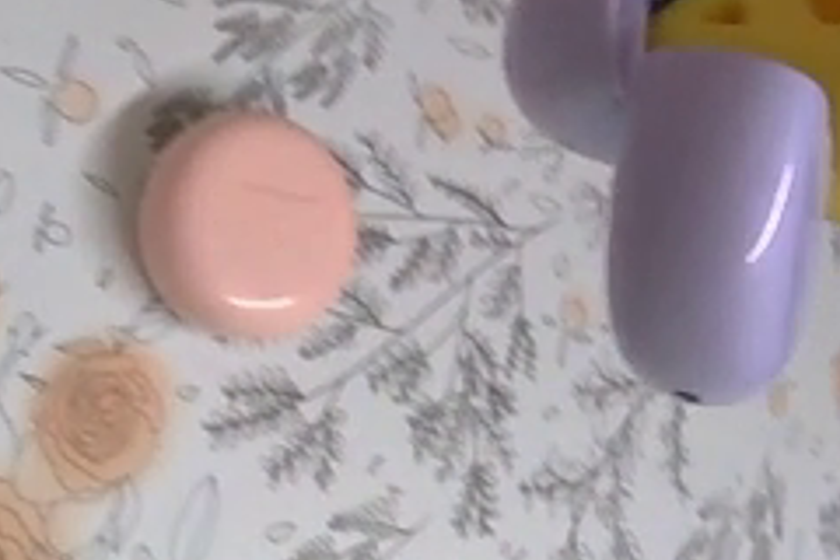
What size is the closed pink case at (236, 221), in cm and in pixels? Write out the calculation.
True size: about 4.9 cm
Opposite edges: (144, 190), (356, 261)
Size in the image = sqrt((356 - 144)^2 + (261 - 190)^2) = 224 px
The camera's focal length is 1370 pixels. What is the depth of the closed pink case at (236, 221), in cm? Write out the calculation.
Depth = focal length * true size / size in the image = 1370 * 4.9 / 224 = 30.0 cm
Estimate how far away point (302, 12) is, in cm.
33.2
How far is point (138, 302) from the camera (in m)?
0.28
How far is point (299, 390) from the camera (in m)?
0.30
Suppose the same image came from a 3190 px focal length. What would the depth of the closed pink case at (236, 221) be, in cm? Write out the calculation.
Depth = focal length * true size / size in the image = 3190 * 4.9 / 224 = 69.8 cm
